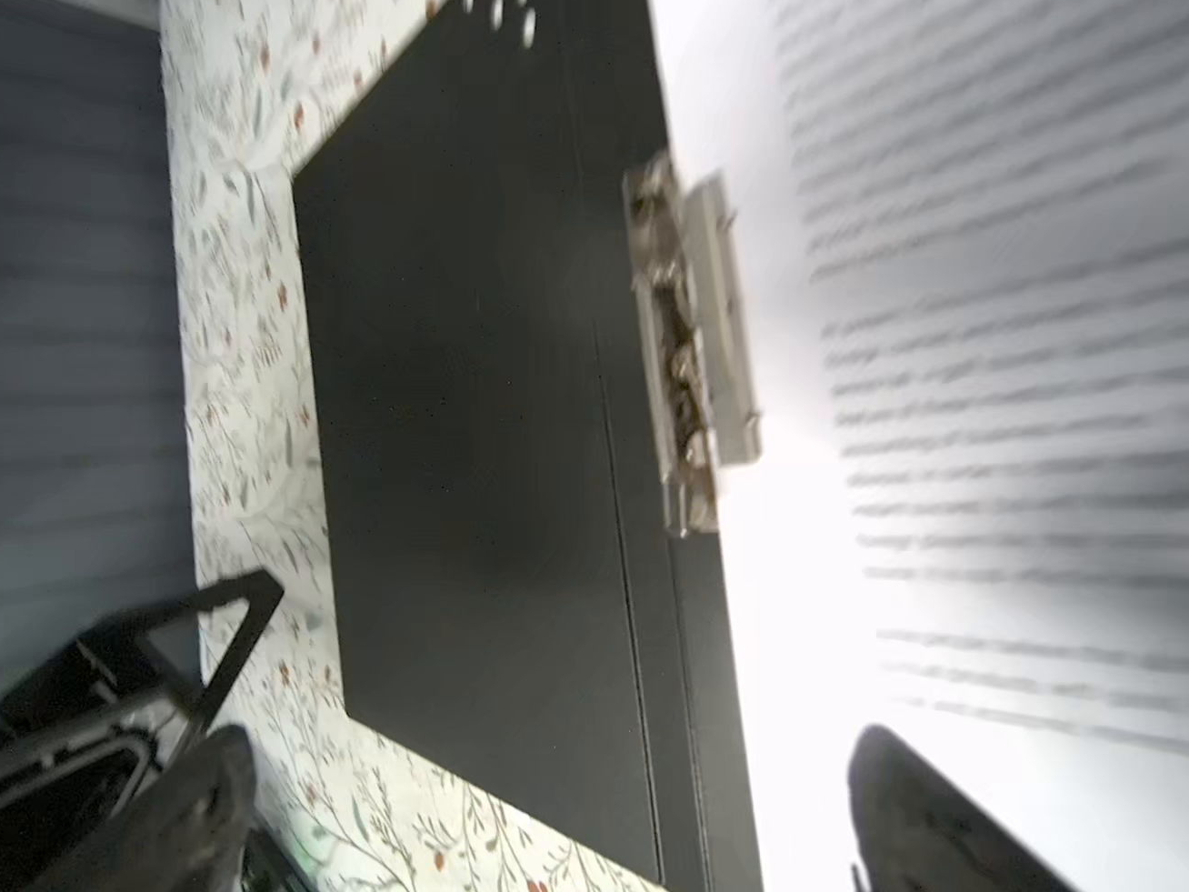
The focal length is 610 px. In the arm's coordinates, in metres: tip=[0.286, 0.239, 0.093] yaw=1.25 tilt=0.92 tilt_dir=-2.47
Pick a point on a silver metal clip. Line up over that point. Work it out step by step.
Silver metal clip: at (679, 227)
Going straight down, the gripper lands at: (805, 622)
Offset right in the image ~ -0.035 m
Offset up in the image ~ 0.098 m
Image right, in the arm's axes = (cos(yaw), sin(yaw)) = (cos(1.25), sin(1.25)) = (0.315, 0.949)
Image up, in the arm's axes = (-sin(yaw), cos(yaw)) = (-0.949, 0.315)
Move = offset right * image right + offset up * image up = -0.035 * (0.315, 0.949) + 0.098 * (-0.949, 0.315) = (-0.104, -0.002) m
Goal = tip + move = (0.286, 0.239) + (-0.104, -0.002) = (0.182, 0.237) m
Distance to move = sqrt((-0.104)**2 + (-0.002)**2) = 0.104 m
Lined up before moving (within 0.02 m)? 0.104 >= 0.02, so no
